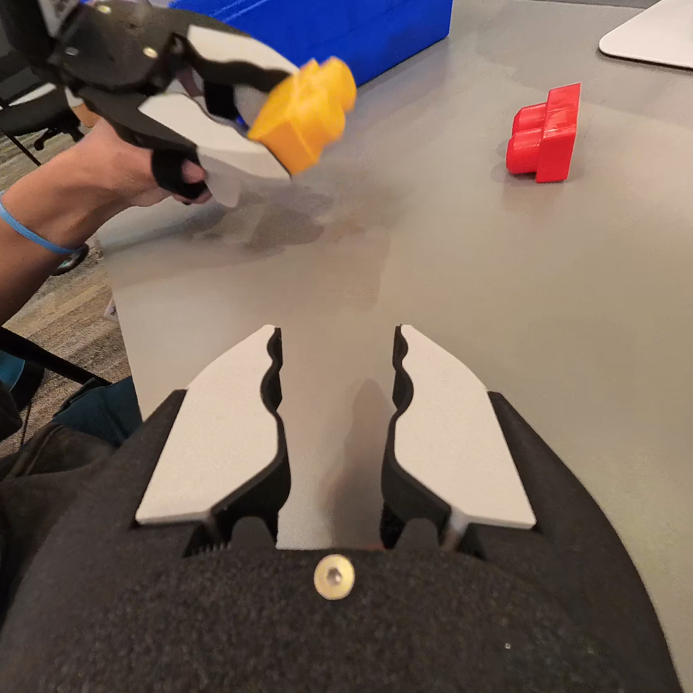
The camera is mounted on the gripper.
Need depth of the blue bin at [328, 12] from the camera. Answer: Maybe 12.6 inches.
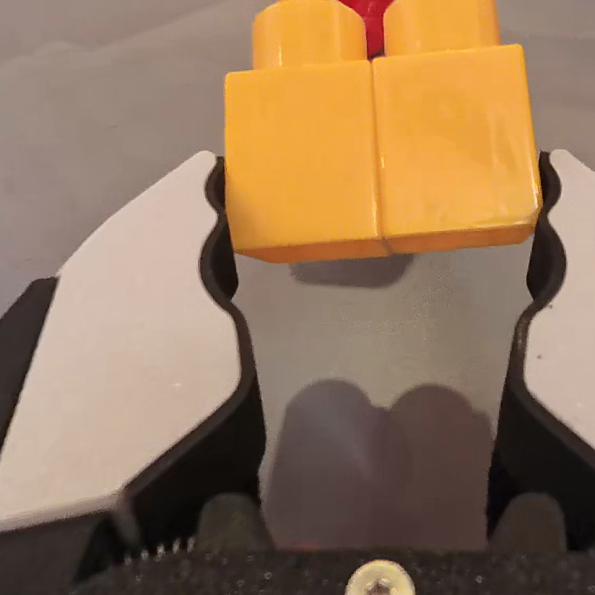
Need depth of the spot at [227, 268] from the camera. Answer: Maybe 4.1 inches.
